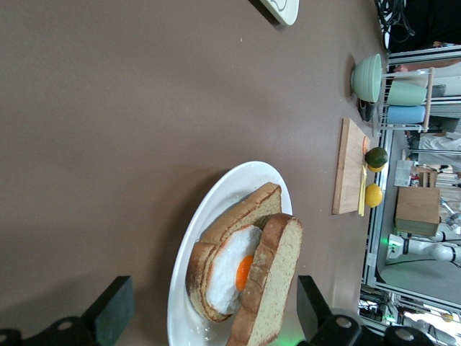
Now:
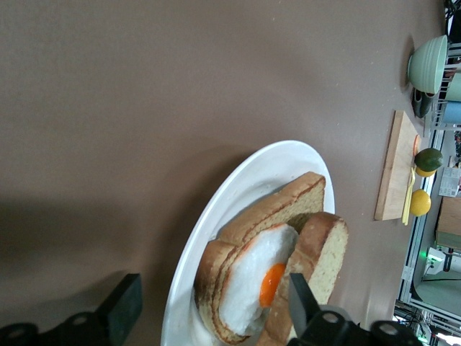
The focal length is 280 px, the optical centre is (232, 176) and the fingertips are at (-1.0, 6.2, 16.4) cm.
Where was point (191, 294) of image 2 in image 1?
[184, 284]
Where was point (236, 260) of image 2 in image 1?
[216, 255]
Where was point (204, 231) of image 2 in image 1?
[192, 235]
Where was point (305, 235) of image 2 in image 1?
[266, 232]
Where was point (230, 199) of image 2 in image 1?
[208, 210]
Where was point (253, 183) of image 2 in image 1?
[226, 195]
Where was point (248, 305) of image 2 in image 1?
[228, 289]
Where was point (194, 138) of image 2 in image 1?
[179, 166]
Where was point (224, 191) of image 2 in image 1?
[205, 204]
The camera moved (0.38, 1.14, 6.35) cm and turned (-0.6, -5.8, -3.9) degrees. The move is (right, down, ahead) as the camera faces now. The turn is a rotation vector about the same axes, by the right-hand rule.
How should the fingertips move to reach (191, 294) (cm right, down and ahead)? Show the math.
In image 1: (184, 284)
Lens distortion: small
Without the rotation = (184, 284) rotated by (0.6, 5.8, 3.9) degrees = (206, 277)
Shift in y = 277 - 294 = -17 px
Pixels from centre = 277 - 176 = 101 px
Depth = (focal length * move down - pixels from centre * move ahead) / shift = (280 * 1.14 - 101 * 6.35) / (-17) = (319.2 - 641.35) / (-17) = -322.15 / (-17) = 18.9 cm
Right of the camera = (x - centre x) * depth / focal length = (191 - 232) * 18.9 / 280 = -2.8 cm
Down from the camera = (y - centre y) * depth / focal length = (294 - 176) * 18.9 / 280 = 8.0 cm
Offset = (right, down, depth) - fingertips = (-2.8, 8.0, 18.9) - (-1.0, 6.2, 16.4) = (-1.8, 1.8, 2.5) cm
Between the fingers? no
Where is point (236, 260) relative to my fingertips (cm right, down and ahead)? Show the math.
In image 1: (216, 255)
Lens distortion: small
Without the rotation = (216, 255) rotated by (0.6, 5.8, 3.9) degrees = (239, 251)
Shift in y = 251 - 260 = -9 px, too small to triangulate
Depth ≈ 19.0 cm
Right of the camera = (x - centre x) * depth / focal length = (236 - 232) * 19.0 / 280 = 0.3 cm
Down from the camera = (y - centre y) * depth / focal length = (260 - 176) * 19.0 / 280 = 5.7 cm
Offset = (right, down, depth) - fingertips = (0.3, 5.7, 19.0) - (-1.0, 6.2, 16.4) = (1.3, -0.5, 2.6) cm
Between the fingers? no
